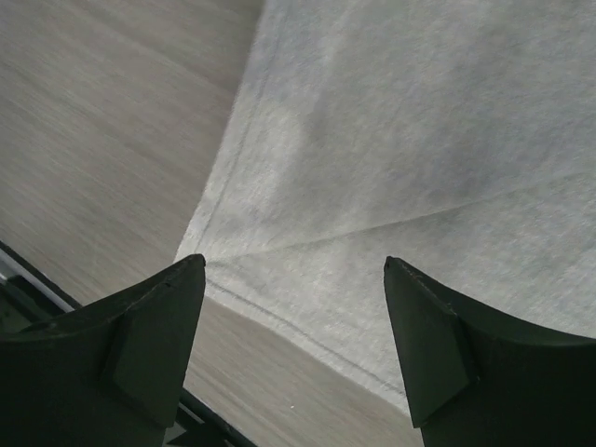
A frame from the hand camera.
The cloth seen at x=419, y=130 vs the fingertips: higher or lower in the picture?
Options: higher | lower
higher
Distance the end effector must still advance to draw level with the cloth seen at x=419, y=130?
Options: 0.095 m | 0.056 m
0.056 m
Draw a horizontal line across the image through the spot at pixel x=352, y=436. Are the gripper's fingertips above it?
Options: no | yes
yes
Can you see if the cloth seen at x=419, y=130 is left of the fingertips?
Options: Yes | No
No
